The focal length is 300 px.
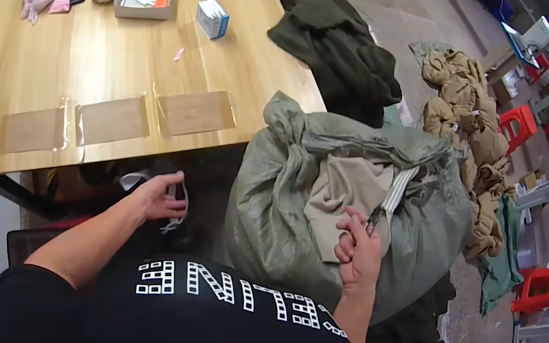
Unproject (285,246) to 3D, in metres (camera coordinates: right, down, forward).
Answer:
(0.022, 0.129, 0.512)

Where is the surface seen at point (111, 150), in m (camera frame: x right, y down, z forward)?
(-0.352, -0.041, 0.584)

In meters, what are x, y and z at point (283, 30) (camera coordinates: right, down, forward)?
(0.038, -0.424, 0.847)

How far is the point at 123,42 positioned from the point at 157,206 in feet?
1.539

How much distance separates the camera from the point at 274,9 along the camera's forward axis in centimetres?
88.2

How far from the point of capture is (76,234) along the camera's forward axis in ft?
1.123

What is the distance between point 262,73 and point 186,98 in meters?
0.222

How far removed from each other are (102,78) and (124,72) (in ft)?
0.187

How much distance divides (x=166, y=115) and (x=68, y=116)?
0.237m

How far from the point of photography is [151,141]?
0.629m

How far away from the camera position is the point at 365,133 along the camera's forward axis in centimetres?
57.2

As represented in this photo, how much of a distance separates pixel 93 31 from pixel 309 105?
0.629 metres

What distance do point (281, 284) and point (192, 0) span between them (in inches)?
31.78

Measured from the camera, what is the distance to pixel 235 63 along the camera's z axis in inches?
29.77

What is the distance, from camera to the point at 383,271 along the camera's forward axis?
0.527m

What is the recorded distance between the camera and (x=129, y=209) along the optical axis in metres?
0.432

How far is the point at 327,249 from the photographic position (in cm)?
52.1

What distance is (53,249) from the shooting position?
29.6 cm
